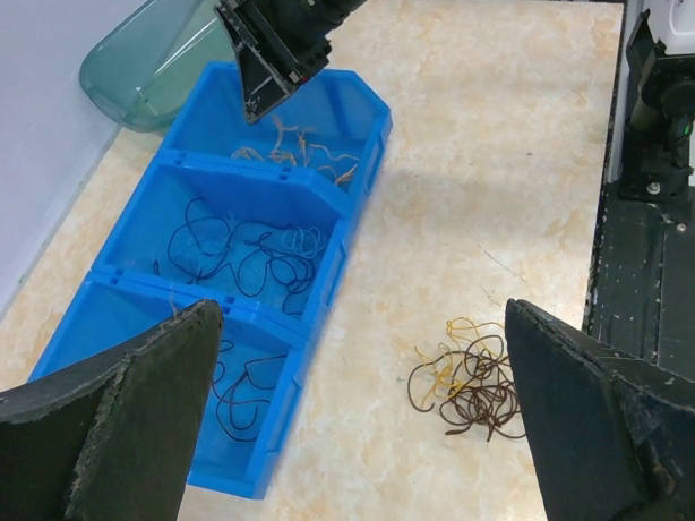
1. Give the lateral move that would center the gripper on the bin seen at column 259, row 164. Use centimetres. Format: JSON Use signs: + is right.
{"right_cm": -11.1}
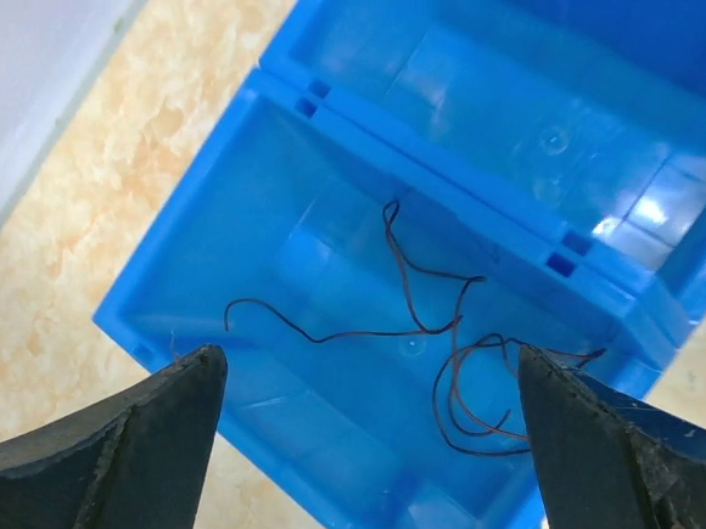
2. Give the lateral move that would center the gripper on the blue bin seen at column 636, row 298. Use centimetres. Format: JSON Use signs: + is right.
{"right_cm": 10.2}
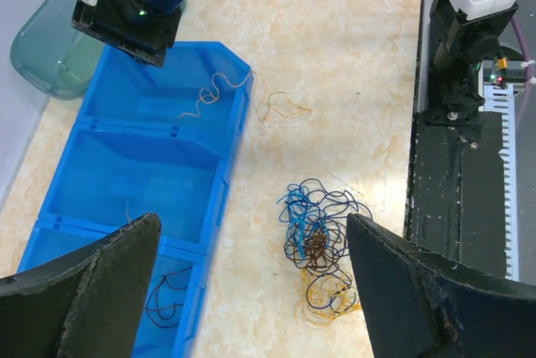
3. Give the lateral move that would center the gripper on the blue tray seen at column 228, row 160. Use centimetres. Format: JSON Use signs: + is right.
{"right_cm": -3.4}
